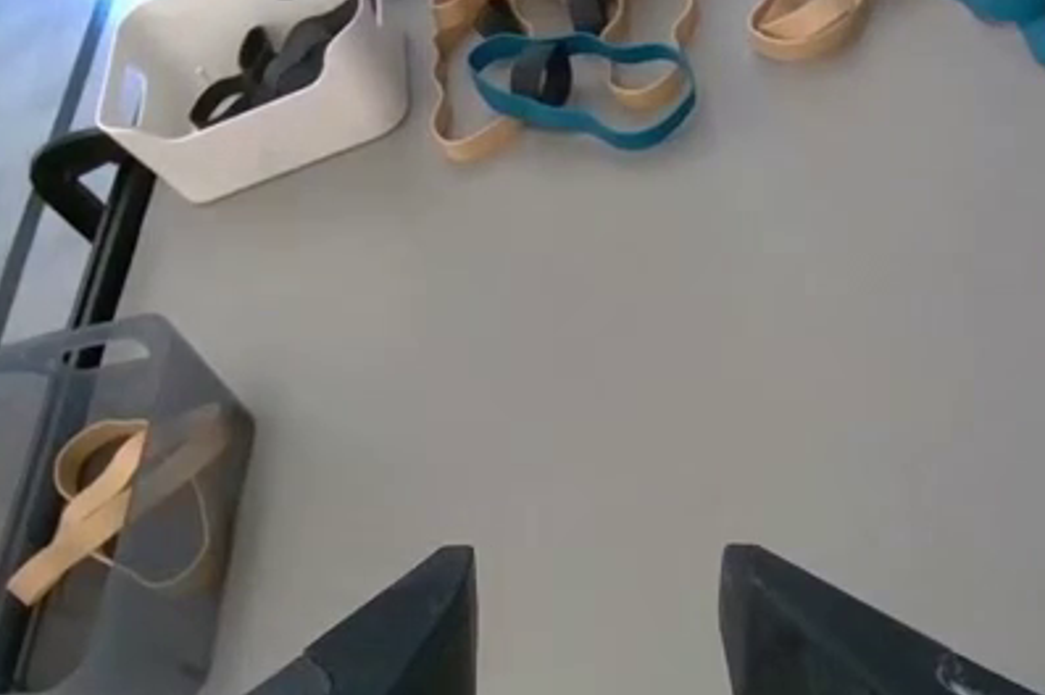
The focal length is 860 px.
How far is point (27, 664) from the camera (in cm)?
45.8
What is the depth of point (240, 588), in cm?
44.2
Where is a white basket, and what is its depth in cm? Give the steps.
Location: (180, 35)
Opposite edges: (101, 128), (383, 19)
Size in pixels = √((383 - 101)² + (128 - 19)²) = 302 px
Actual size ≈ 19.9 cm
Distance from the camera = focal length × actual size / size in pixels = 860 × 19.9 / 302 = 56.7 cm
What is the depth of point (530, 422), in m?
0.43
